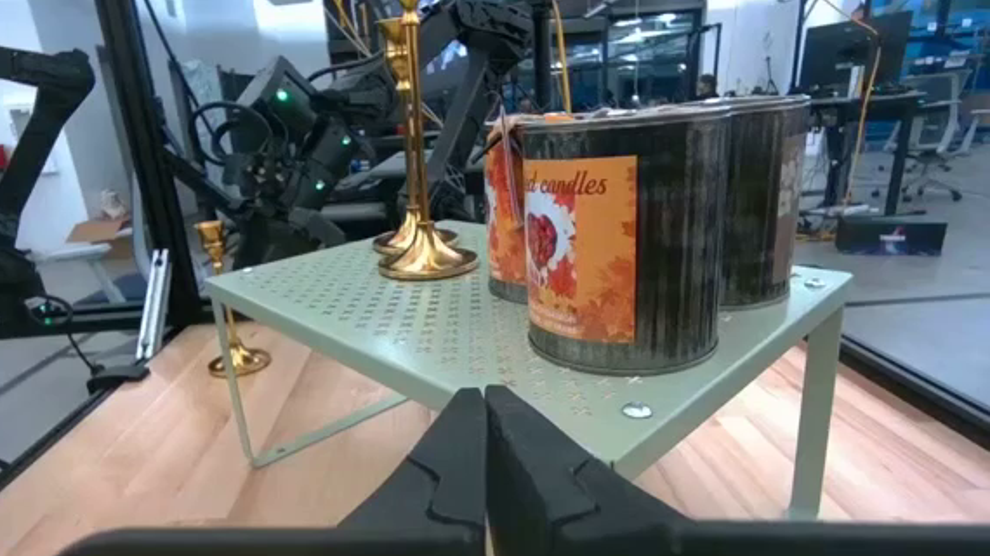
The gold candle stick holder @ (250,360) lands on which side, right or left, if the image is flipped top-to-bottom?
Left.
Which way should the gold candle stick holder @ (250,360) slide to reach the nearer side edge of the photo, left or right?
Left.
